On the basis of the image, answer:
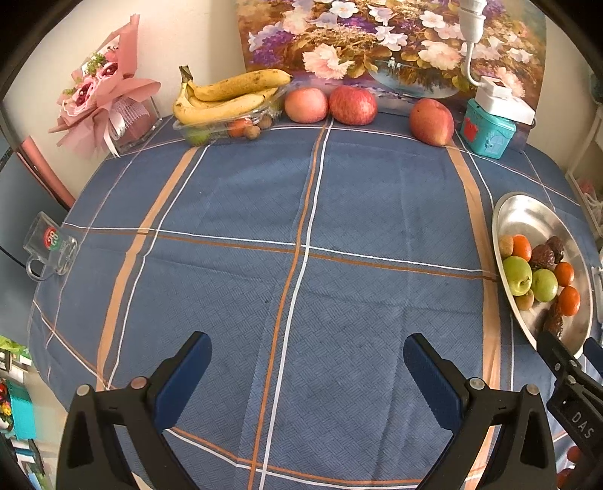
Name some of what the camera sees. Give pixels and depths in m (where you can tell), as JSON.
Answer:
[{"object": "glass mug", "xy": [51, 247]}, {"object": "pink bouquet", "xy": [105, 98]}, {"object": "blue plaid cloth", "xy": [301, 226], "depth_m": 0.242}]

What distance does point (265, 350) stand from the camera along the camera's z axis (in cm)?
19.0

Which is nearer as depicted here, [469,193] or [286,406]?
[286,406]

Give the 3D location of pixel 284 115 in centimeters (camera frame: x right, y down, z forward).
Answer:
(-3.7, -26.3, 34.6)

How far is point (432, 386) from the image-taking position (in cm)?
7.4

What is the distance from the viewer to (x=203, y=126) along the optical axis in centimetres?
29.9

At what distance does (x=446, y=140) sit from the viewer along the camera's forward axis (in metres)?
0.27

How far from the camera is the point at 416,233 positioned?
22.6 centimetres

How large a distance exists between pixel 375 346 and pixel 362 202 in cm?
15.5

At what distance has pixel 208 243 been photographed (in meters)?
0.24

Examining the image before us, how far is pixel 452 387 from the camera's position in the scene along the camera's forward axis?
0.06 metres

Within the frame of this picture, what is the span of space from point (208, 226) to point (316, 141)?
193mm

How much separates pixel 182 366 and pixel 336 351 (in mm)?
136

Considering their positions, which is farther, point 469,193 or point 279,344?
point 469,193

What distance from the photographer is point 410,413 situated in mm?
151

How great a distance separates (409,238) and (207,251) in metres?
0.22

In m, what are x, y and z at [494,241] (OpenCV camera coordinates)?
(0.195, -0.023, 0.179)

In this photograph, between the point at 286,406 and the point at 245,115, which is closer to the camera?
the point at 286,406
